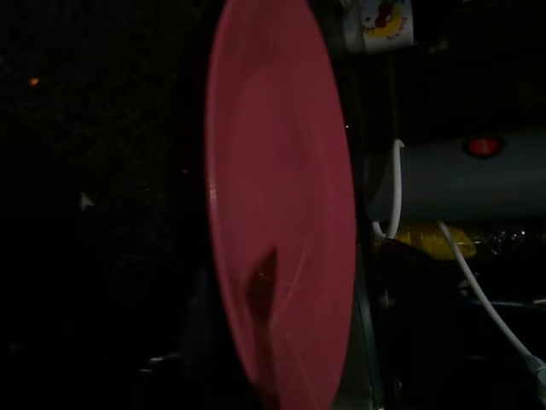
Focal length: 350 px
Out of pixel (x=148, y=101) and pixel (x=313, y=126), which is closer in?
pixel (x=148, y=101)

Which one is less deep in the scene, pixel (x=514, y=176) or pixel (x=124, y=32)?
pixel (x=124, y=32)

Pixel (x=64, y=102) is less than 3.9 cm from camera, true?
No

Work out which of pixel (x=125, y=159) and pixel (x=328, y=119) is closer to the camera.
pixel (x=125, y=159)

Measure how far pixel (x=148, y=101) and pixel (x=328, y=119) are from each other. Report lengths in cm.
17

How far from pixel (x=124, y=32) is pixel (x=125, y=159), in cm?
3

